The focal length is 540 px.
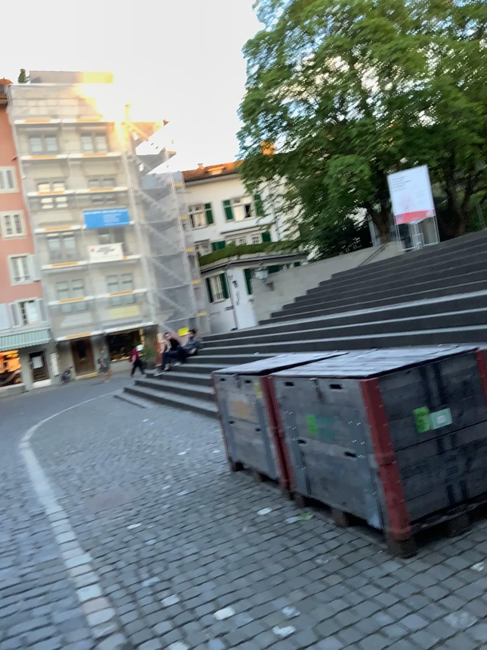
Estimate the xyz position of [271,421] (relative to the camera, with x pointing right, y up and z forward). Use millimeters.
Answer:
(218, -777, 4043)

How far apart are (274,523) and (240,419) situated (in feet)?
3.96

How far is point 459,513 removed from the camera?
9.69 feet

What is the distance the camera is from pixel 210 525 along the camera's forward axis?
372 centimetres

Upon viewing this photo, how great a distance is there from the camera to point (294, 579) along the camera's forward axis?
2.74 meters

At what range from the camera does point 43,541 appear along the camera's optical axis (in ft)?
13.2

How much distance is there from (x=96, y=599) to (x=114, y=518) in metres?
1.33

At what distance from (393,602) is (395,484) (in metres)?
0.58

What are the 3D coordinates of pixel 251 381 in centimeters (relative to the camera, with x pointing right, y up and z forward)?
(7, -51, 436)

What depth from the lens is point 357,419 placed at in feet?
9.75

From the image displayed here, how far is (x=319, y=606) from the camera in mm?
2447

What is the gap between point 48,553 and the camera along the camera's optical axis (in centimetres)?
375

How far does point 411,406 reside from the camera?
286 cm

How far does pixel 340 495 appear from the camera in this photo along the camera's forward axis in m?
3.33

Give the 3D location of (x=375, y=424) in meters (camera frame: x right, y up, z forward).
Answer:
(0.70, -0.56, 2.83)
